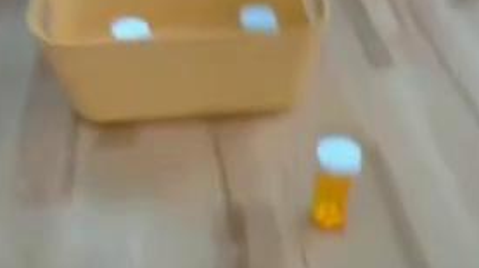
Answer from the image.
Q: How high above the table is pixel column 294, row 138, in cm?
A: 0.0 cm
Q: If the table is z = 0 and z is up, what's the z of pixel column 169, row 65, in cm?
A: 5.7 cm
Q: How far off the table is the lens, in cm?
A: 28.0 cm
